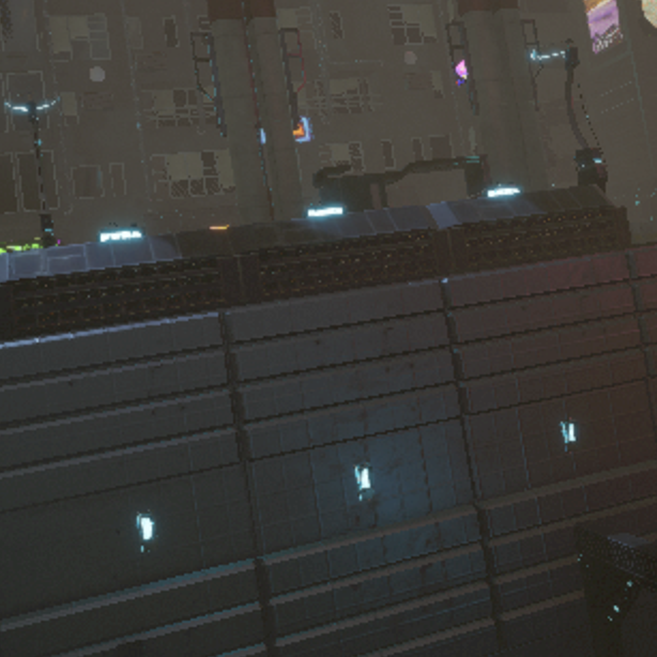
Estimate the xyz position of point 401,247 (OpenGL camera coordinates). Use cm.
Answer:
(186, 229, -1875)

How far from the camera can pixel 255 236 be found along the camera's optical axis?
57.8 feet

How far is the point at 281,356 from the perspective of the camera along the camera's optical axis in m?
16.9

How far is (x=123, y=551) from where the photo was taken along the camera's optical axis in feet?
51.8

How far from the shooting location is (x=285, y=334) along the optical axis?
1702cm

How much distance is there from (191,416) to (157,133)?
1506 cm

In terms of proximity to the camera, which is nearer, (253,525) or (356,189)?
(253,525)

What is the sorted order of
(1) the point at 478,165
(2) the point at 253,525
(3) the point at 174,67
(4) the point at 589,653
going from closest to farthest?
(2) the point at 253,525 → (4) the point at 589,653 → (1) the point at 478,165 → (3) the point at 174,67

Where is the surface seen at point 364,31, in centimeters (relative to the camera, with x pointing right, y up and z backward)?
(152, 1349, -3007)

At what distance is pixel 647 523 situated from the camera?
68.1 feet

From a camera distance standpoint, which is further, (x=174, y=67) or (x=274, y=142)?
(x=174, y=67)

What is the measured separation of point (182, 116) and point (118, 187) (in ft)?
13.2

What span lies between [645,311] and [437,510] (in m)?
8.39

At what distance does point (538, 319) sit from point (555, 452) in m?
3.64

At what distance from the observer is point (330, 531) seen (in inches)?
694

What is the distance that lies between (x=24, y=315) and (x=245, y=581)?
8.08 metres

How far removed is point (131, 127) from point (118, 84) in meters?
1.82

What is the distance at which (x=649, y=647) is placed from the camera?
825 inches

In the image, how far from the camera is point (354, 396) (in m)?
17.6

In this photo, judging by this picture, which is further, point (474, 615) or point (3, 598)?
point (474, 615)

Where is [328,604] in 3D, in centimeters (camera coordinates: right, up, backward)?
(-14, -655, -1736)

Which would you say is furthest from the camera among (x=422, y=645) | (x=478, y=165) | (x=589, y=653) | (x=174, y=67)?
(x=174, y=67)

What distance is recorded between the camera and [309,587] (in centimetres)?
1741
